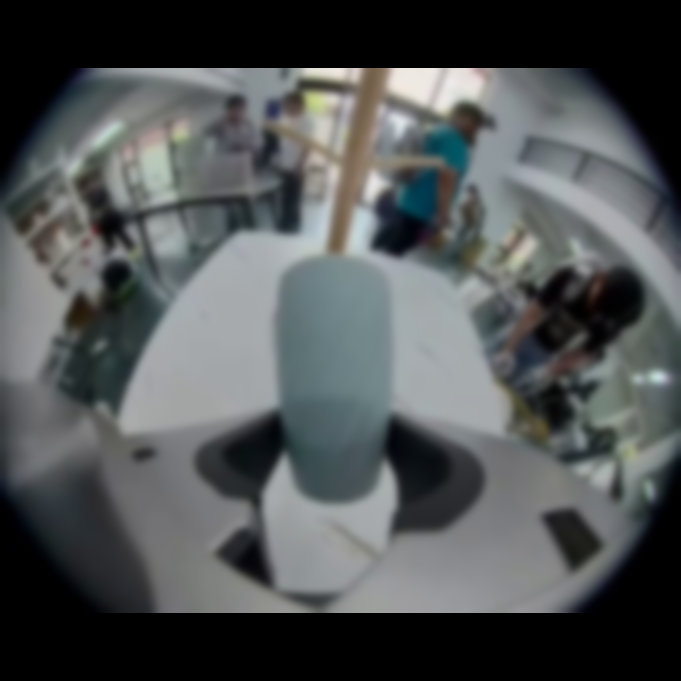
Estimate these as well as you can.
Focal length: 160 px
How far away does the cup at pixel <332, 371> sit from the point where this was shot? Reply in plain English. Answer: It's roughly 63 millimetres from the lens.
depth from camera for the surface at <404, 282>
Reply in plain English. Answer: I'd say 399 millimetres.
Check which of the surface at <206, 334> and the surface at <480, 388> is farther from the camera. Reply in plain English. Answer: The surface at <480, 388>, I'd say.
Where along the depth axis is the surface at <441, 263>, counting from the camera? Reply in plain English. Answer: Its depth is about 2604 millimetres.
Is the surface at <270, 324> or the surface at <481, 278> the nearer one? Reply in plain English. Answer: It's the surface at <270, 324>.
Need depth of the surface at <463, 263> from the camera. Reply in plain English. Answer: Close to 3061 millimetres.
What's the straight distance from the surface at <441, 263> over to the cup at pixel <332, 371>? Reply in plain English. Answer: Just about 3514 millimetres.
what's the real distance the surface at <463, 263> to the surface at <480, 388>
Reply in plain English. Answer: Just about 4275 millimetres.
